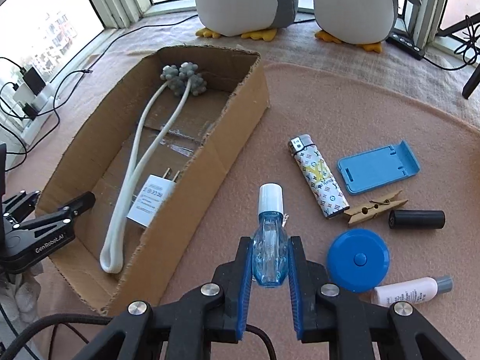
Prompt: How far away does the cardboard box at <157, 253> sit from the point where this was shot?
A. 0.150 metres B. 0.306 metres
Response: A

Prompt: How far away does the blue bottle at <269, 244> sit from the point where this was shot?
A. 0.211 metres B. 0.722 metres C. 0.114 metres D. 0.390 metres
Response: C

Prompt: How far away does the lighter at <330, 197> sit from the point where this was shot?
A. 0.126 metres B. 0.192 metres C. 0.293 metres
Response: B

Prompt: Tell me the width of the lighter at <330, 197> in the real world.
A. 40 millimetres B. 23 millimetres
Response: B

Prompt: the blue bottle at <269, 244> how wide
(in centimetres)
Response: 1.7 centimetres

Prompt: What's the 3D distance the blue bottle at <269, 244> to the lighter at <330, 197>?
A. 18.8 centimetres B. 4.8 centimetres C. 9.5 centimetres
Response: C

